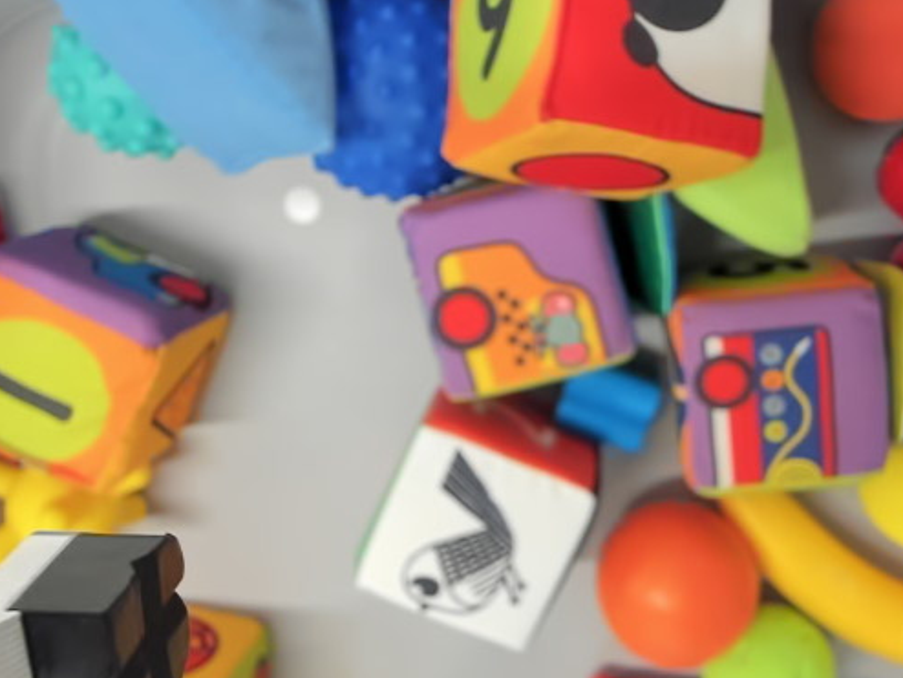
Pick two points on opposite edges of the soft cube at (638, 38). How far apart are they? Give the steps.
Real size ≈ 10.2 cm
Opposite edges: (450, 28), (770, 45)
Size in pixels = √((770 - 450)² + (45 - 28)²) = 320 px
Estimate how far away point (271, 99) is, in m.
0.309
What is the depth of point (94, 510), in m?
0.416
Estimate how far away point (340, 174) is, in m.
0.361
